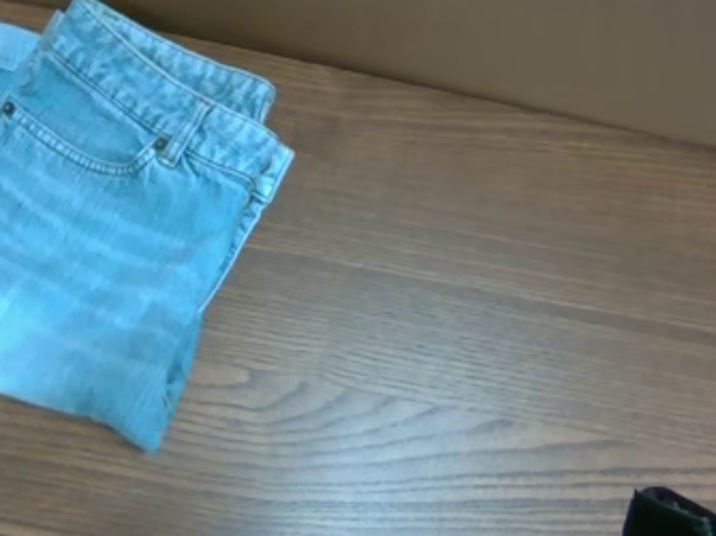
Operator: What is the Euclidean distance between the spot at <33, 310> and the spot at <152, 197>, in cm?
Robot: 10.6
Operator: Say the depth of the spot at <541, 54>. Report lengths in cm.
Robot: 51.1
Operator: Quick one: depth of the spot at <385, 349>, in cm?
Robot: 49.7
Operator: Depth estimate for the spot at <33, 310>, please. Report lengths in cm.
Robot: 42.6
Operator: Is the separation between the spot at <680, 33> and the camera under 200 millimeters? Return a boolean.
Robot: False
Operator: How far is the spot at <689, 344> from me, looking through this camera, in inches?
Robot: 21.5
